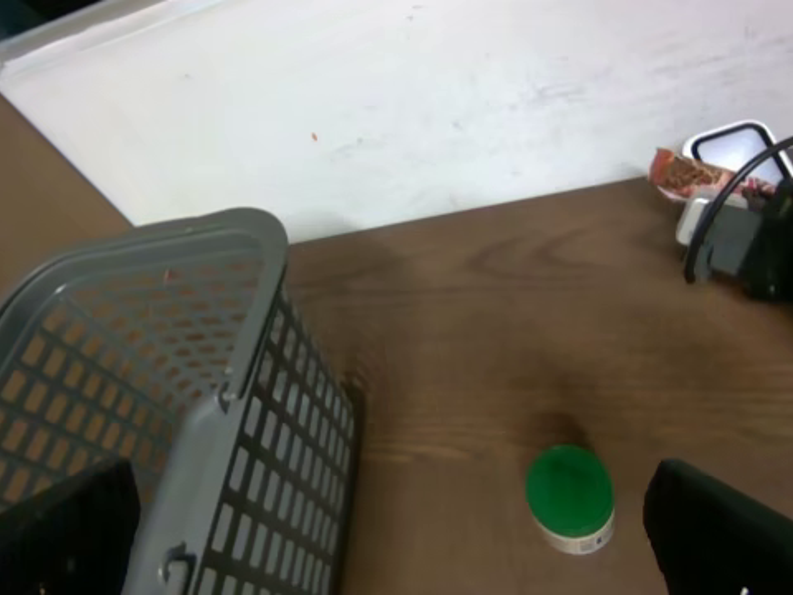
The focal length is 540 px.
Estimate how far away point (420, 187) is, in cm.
72.0
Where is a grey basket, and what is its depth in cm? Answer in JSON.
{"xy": [142, 357], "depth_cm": 57.8}
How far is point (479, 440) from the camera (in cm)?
54.3
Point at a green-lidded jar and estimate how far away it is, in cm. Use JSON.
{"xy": [569, 480], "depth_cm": 41.6}
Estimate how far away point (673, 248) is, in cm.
59.6
